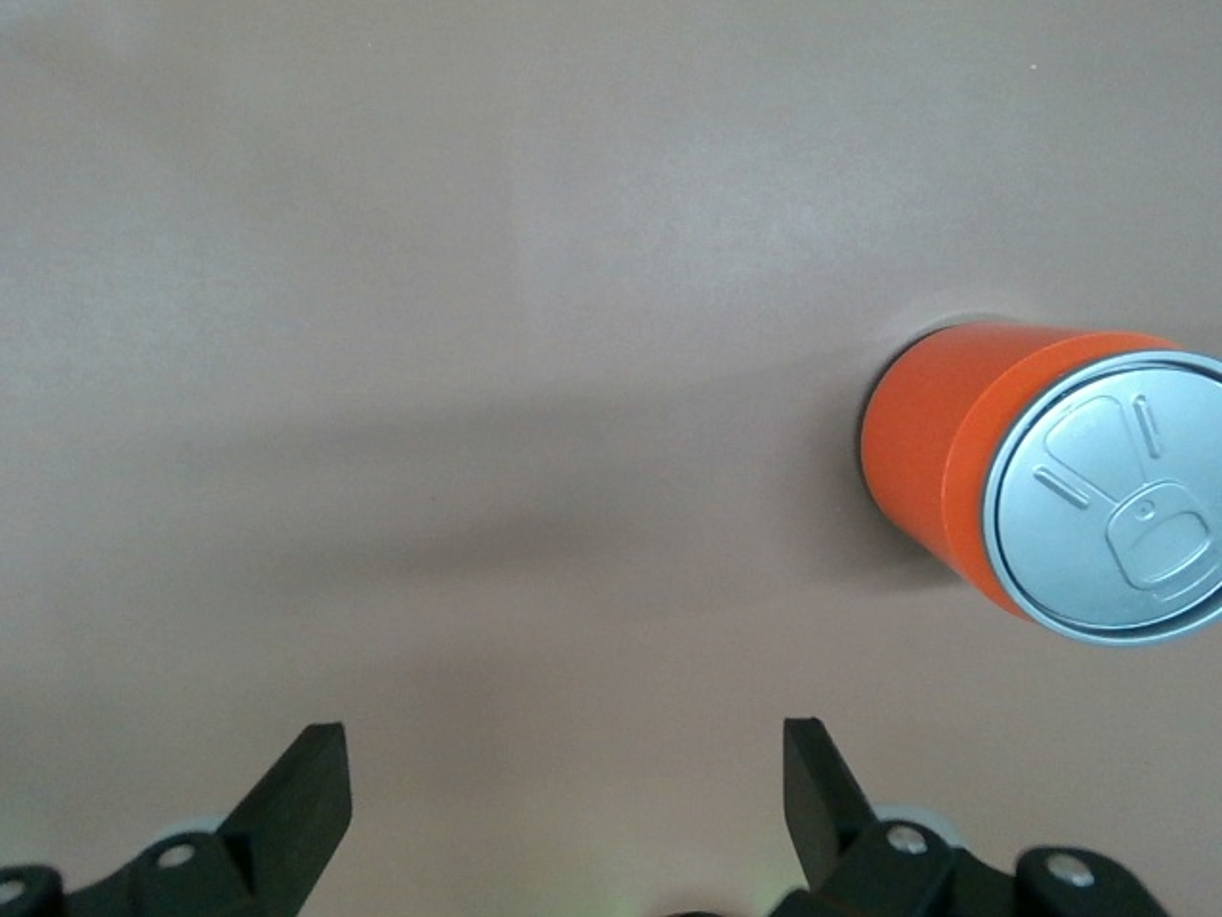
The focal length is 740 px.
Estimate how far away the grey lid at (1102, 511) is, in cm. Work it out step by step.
Actual size ≈ 16.0 cm
Endpoints: (1102, 360), (1102, 642)
Size in the image = 642 − 360 = 282 px
Distance from the camera = focal length × actual size / size in the image = 740 × 16.0 / 282 = 42.0 cm
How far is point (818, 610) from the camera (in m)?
0.63
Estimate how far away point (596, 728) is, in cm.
66.2
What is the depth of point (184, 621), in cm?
65.4
